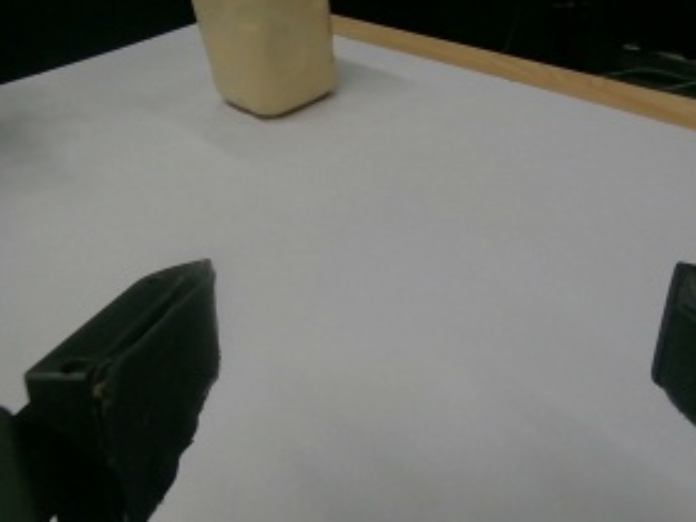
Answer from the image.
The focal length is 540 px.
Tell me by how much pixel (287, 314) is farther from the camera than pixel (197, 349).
0.180 metres
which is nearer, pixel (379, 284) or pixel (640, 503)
pixel (640, 503)
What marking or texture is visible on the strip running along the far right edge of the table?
A light wood grain
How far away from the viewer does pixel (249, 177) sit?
0.367 metres
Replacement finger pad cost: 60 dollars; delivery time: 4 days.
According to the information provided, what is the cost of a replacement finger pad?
60 dollars
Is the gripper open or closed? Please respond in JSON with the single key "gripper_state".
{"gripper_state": "open"}
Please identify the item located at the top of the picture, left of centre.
It is a pale yellow, tapered object with rounded corners, resembling a cup or container, and only its lower part is visible.
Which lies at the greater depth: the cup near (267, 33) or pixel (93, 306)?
the cup near (267, 33)
